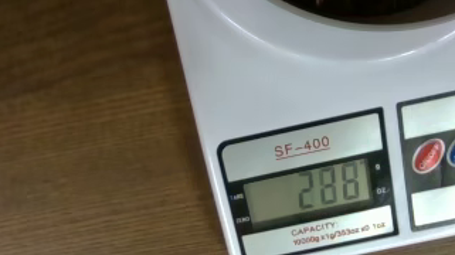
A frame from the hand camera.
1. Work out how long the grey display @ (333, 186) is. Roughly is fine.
5 centimetres
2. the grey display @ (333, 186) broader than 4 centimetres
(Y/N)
N
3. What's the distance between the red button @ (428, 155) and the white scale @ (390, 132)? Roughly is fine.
2 centimetres
